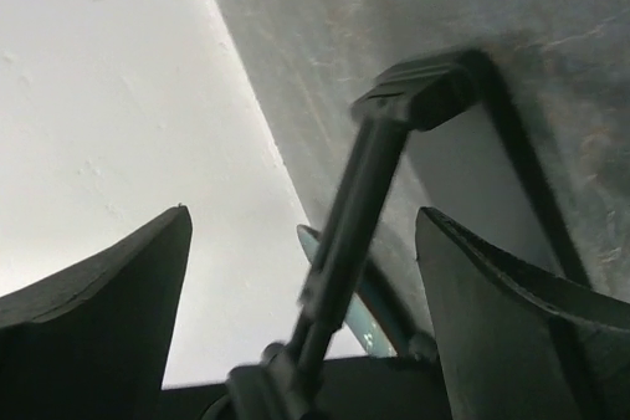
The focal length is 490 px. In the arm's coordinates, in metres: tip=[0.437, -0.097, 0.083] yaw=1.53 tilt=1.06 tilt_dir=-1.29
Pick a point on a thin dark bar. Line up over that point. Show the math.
Thin dark bar: pixel (349, 220)
Going straight down, the gripper lands at: (388, 165)
Offset right in the picture ≈ 0.006 m (as if seen from straight overhead; perspective puts the point's pixel left of the landing spot)
Offset up in the picture ≈ -0.012 m
Picture right, in the arm's axes = (cos(yaw), sin(yaw)) = (cos(1.53), sin(1.53)) = (0.041, 0.999)
Picture up, in the arm's axes = (-sin(yaw), cos(yaw)) = (-0.999, 0.041)
Move = offset right · picture right + offset up · picture up = 0.006 · (0.041, 0.999) + (-0.012) · (-0.999, 0.041) = (0.012, 0.006) m
Goal = tip + move = (0.437, -0.097) + (0.012, 0.006) = (0.449, -0.091) m
Length of the move = √(0.012² + 0.006²) = 0.013 m
Lined up before the move (within 0.02 m)? 0.013 < 0.02, so yes
